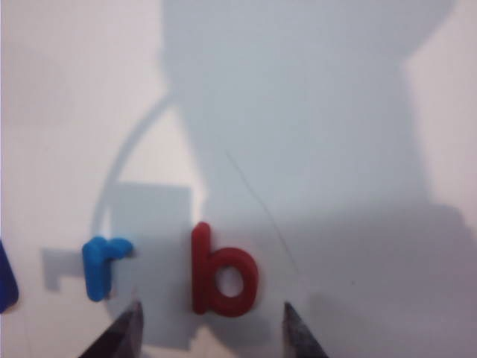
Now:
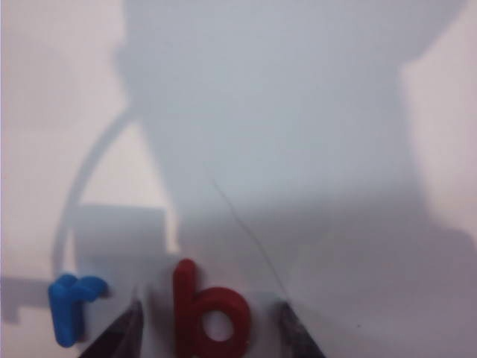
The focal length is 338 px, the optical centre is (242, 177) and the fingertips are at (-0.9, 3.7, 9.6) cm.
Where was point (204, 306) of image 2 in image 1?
[218, 263]
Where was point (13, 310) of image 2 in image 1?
[55, 280]
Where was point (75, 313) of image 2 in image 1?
[105, 270]
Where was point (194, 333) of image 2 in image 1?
[208, 287]
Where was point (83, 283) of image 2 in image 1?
[113, 242]
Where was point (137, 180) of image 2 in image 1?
[168, 156]
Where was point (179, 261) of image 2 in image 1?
[197, 224]
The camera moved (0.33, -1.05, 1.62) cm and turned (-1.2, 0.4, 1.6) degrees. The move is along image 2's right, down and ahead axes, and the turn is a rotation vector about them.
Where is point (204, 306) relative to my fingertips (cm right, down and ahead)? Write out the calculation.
In image 1: (218, 263)
Lens distortion: small
With the camera's turn undone = (218, 263) rotated by (1.2, -0.4, -1.6) degrees = (218, 256)
Disparity in y = 256 − 306 = -50 px
Pixels from centre = 256 − 177 = 79 px
Depth = (focal length × move down − pixels from centre × move ahead) / disparity = (338 × (-1.05) − 79 × 1.62) / (-50) = (-354.9 − 127.98) / (-50) = -482.88 / (-50) = 9.7 cm
Right of the camera = (x − centre x) × depth / focal length = (204 − 242) × 9.7 / 338 = -1.1 cm
Down from the camera = (y − centre y) × depth / focal length = (306 − 177) × 9.7 / 338 = 3.7 cm
From the fingertips = (right, down, depth) − fingertips = (-1.1, 3.7, 9.7) − (-0.9, 3.7, 9.6) = (-0.2, 0.0, 0.1) cm
If I closed now, would that point be between the fingertips? yes
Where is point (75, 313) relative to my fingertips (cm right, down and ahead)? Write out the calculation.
In image 1: (105, 270)
Lens distortion: small
With the camera's turn undone = (105, 270) rotated by (1.2, -0.4, -1.6) degrees = (106, 266)
Disparity in y = 266 − 313 = -47 px
Pixels from centre = 266 − 177 = 89 px
Depth = (focal length × move down − pixels from centre × move ahead) / disparity = (338 × (-1.05) − 89 × 1.62) / (-47) = (-354.9 − 144.18) / (-47) = -499.08 / (-47) = 10.6 cm
Right of the camera = (x − centre x) × depth / focal length = (75 − 242) × 10.6 / 338 = -5.2 cm
Down from the camera = (y − centre y) × depth / focal length = (313 − 177) × 10.6 / 338 = 4.3 cm
From the fingertips = (right, down, depth) − fingertips = (-5.2, 4.3, 10.6) − (-0.9, 3.7, 9.6) = (-4.3, 0.6, 1.0) cm
If I closed now, would that point be between the fingertips? maybe
